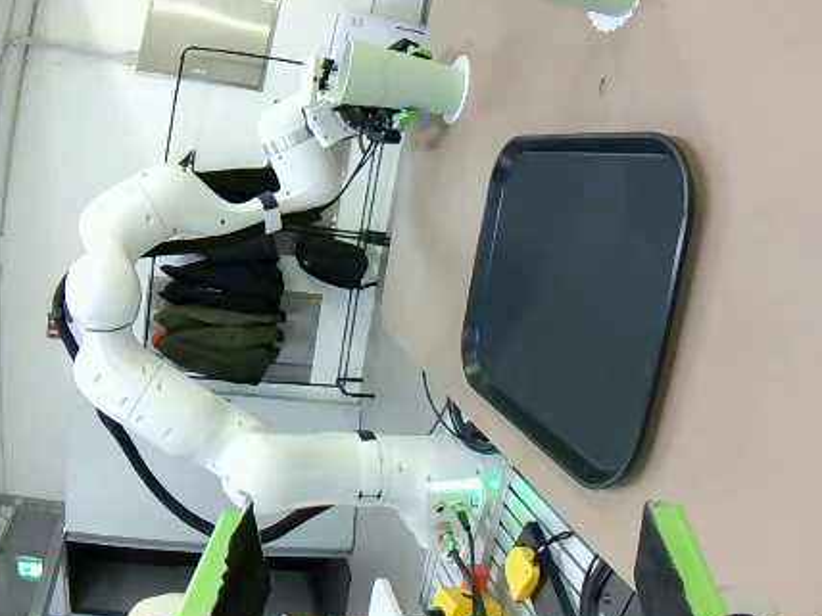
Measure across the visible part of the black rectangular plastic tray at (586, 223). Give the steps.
Physical size ~ 26.5 cm
Opposite edges: (546, 452), (602, 134)
Apparent size = sqrt((602 - 546)**2 + (452 - 134)**2) = 323 px
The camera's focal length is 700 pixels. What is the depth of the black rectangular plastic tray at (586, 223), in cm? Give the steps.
Depth = focal length * physical size / apparent size = 700 * 26.5 / 323 = 57.4 cm
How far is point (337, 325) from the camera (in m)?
4.489
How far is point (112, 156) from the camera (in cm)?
391.5
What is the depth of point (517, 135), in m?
0.710
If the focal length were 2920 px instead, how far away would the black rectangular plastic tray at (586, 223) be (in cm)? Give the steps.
Depth = focal length * physical size / apparent size = 2920 * 26.5 / 323 = 239.6 cm
